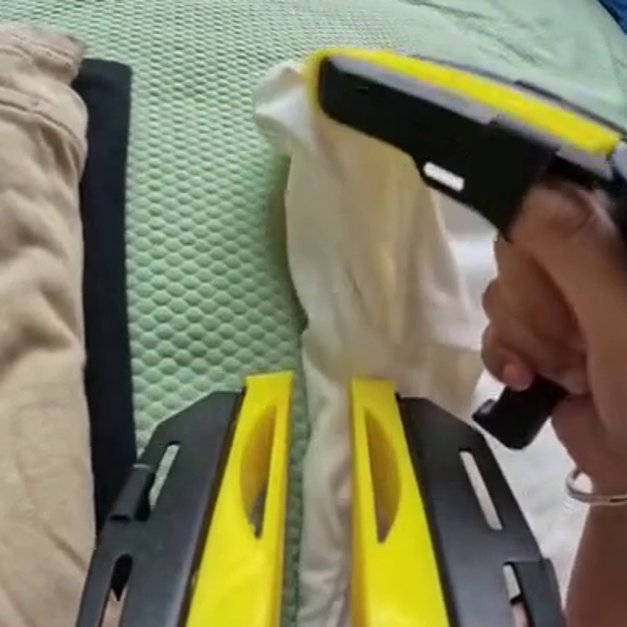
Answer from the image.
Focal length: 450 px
From the viewpoint of this photo, the spot at pixel (531, 505) is 25.5 centimeters away.
Measured from the camera, the spot at pixel (219, 619) is 5.9 centimeters away.
The camera is separated from the spot at pixel (16, 110) by 14.7 centimeters.
distance from the spot at pixel (233, 603) to the spot at pixel (219, 619) is roughly 0.4 centimeters
